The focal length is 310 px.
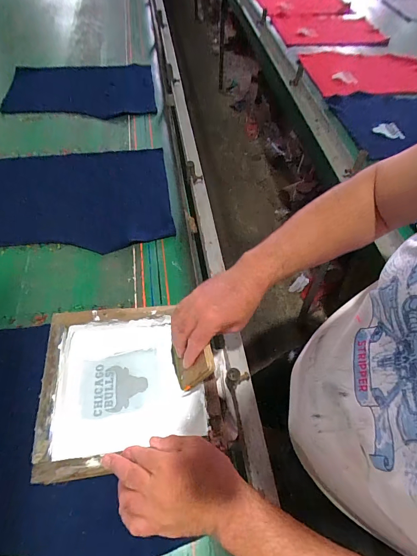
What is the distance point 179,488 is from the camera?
34.3 centimetres

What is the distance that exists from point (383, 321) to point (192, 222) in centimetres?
58.1

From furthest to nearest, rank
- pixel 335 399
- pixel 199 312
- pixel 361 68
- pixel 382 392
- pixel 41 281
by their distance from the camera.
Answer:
pixel 361 68 > pixel 41 281 > pixel 199 312 > pixel 335 399 > pixel 382 392

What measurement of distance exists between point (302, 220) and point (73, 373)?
1.427 feet

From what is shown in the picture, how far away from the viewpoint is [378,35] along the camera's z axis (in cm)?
137.4

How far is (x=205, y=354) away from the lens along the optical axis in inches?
16.97

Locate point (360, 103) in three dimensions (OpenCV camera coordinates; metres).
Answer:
(0.503, -0.575, 1.048)

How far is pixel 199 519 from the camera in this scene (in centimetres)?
33.5

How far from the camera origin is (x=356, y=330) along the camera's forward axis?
0.36 m

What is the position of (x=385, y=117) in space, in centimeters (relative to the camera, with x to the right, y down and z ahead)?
(56.8, -51.5, 101.5)

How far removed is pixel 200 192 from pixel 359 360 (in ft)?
2.02

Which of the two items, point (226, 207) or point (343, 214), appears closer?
point (343, 214)

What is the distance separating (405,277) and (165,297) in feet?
1.40

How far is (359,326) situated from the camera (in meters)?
0.35

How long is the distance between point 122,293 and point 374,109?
1.00 metres

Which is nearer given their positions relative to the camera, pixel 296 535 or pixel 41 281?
pixel 296 535

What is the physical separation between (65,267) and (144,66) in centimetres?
93.8

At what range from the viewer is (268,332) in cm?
158.1

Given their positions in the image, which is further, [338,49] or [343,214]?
[338,49]

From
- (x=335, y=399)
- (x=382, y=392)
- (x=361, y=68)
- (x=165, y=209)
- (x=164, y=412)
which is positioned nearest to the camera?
(x=382, y=392)

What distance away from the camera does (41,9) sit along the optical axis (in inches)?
60.49

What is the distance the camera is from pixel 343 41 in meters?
1.35

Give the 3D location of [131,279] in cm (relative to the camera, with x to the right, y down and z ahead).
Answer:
(-15.6, 0.4, 64.0)
